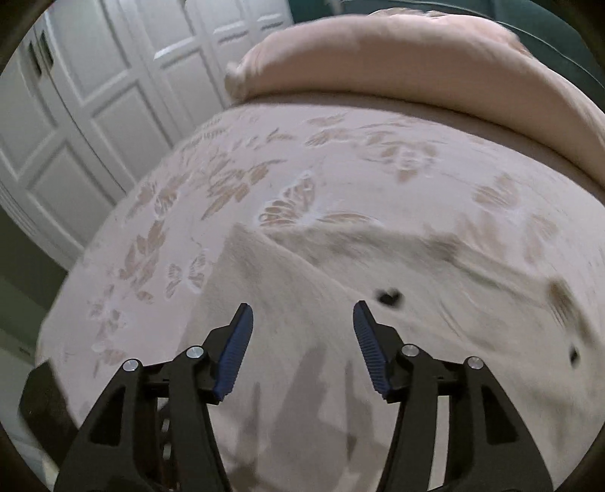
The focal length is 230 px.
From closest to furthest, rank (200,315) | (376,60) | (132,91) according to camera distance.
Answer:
(200,315) → (376,60) → (132,91)

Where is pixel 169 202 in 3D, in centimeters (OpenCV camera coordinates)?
(-21.4, -7.2, 32.4)

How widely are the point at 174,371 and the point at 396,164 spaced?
30.1cm

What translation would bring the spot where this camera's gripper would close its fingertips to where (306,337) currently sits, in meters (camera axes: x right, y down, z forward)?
(0.001, 0.027, 0.027)

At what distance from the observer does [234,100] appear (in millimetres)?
546

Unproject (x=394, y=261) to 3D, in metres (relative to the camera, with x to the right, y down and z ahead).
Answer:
(0.073, 0.011, 0.176)

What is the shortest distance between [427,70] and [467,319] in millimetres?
434

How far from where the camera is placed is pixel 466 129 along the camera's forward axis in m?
0.293

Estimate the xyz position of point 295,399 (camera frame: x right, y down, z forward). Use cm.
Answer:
(-0.5, 10.1, 13.1)

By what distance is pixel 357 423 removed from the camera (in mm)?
114

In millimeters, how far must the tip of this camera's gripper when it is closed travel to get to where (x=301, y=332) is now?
38

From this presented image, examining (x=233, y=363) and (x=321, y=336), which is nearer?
(x=233, y=363)

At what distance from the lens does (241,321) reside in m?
0.103

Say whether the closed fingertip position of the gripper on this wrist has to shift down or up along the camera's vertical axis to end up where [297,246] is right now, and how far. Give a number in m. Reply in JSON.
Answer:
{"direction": "up", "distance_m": 0.037}

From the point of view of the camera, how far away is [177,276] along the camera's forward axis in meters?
0.238

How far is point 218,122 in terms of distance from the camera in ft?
1.561

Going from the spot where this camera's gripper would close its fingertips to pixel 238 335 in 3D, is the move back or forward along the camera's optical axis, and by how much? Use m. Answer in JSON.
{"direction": "back", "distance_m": 0.033}

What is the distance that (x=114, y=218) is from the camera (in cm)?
35.5

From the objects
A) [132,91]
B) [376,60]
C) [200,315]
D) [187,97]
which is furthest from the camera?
[187,97]

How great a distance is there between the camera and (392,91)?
372 mm

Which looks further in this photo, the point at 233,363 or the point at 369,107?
the point at 369,107

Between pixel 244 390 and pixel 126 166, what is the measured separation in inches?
41.37

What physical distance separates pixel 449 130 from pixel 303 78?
13.41 inches

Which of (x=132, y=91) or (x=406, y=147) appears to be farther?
(x=132, y=91)

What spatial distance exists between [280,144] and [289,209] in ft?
0.505

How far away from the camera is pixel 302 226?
0.239 meters

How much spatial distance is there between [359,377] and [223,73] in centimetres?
144.3
